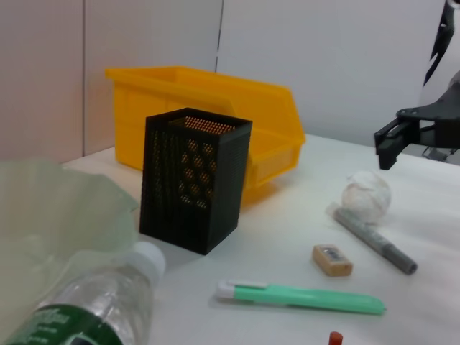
Want the eraser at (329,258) farther from the image centre? Push it from which side, left or right?
Answer:
Left
Pushing the eraser rightward: does that bring it nearer the image centre?
Answer:
No
